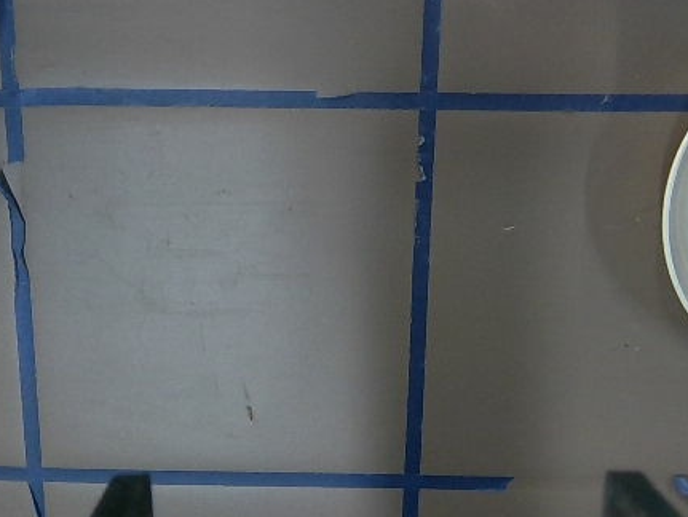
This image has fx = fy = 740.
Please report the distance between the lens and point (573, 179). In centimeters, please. 43.8cm
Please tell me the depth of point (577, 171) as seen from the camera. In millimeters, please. 437mm
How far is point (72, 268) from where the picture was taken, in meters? 0.442m
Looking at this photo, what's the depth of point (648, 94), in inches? 16.8in
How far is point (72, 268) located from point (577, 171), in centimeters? 30.5cm
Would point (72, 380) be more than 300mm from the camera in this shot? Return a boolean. True
